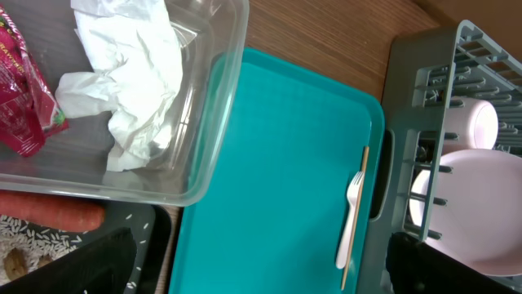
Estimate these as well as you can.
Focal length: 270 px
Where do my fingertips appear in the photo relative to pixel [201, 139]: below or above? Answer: Below.
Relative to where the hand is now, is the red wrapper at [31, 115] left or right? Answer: Left.
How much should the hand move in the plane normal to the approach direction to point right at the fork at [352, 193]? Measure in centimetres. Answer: 14.7 centimetres to the right, 18.1 centimetres down.
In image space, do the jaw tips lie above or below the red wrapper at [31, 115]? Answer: Below.
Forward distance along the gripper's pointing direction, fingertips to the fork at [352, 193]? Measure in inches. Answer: About 11.1 inches.
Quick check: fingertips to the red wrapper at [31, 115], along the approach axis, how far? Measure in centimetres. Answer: About 13.2 centimetres.
